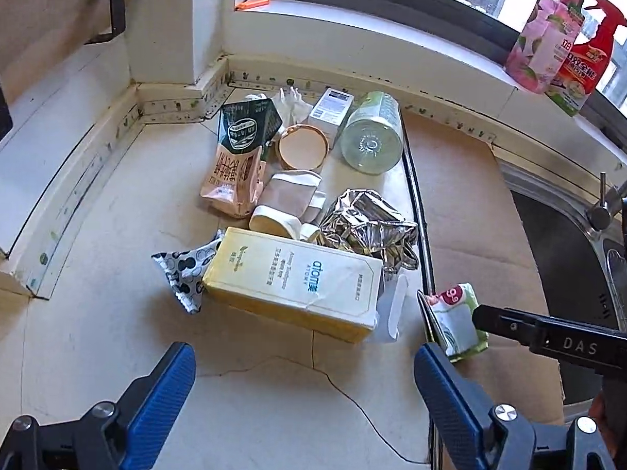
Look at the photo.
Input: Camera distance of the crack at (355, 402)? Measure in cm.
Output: 20.8 cm
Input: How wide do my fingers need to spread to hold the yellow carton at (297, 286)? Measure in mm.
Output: 55 mm
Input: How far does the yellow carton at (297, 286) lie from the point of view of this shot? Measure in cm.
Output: 20.3 cm
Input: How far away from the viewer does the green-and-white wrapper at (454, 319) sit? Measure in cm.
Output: 23.4 cm
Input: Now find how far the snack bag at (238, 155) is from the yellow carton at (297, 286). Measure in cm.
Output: 13.6 cm
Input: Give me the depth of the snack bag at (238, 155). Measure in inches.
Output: 10.4 in
